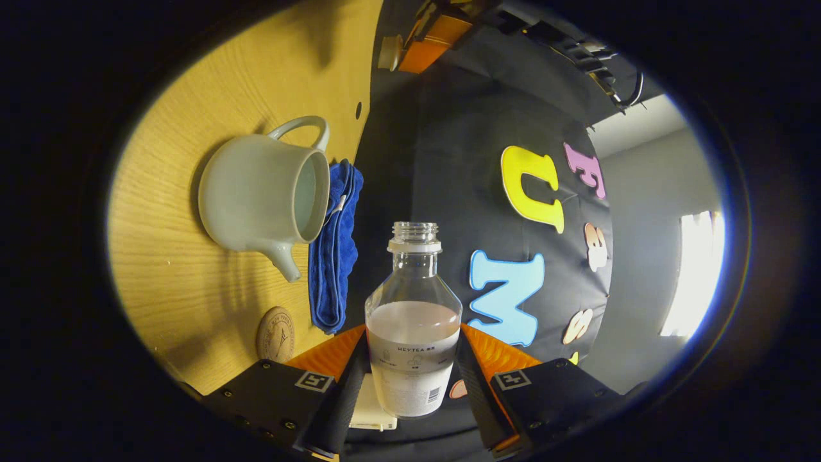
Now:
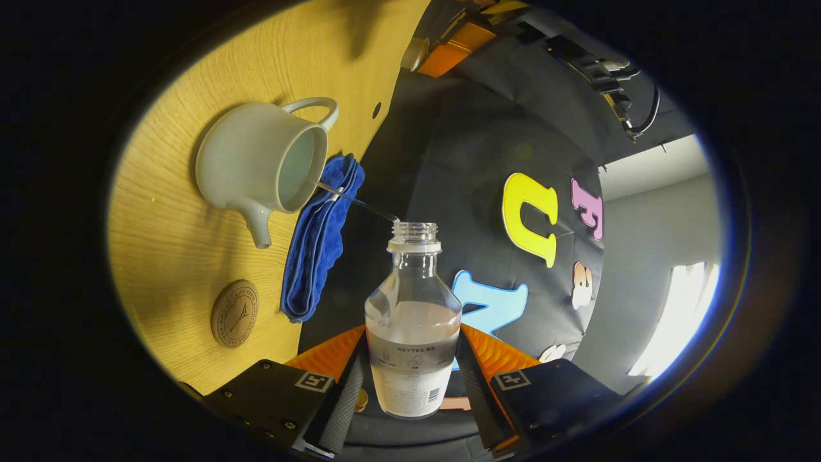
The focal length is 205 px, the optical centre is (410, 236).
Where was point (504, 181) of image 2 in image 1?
[499, 156]
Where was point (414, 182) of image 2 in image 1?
[412, 173]
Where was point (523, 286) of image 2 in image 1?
[538, 256]
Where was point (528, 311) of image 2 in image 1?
[548, 280]
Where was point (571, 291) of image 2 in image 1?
[586, 253]
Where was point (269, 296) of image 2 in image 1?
[301, 314]
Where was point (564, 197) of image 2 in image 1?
[560, 162]
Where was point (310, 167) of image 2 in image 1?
[316, 192]
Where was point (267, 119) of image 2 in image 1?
[262, 154]
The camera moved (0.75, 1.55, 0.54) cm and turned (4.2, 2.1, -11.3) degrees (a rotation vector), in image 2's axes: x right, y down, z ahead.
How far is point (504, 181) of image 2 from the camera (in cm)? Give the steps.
Same point in image 1: (499, 156)
Lens distortion: too large to triangulate
Estimated depth ≈ 66.4 cm
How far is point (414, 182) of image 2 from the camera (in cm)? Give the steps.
Same point in image 1: (412, 173)
Lens distortion: too large to triangulate
Estimated depth ≈ 56.9 cm
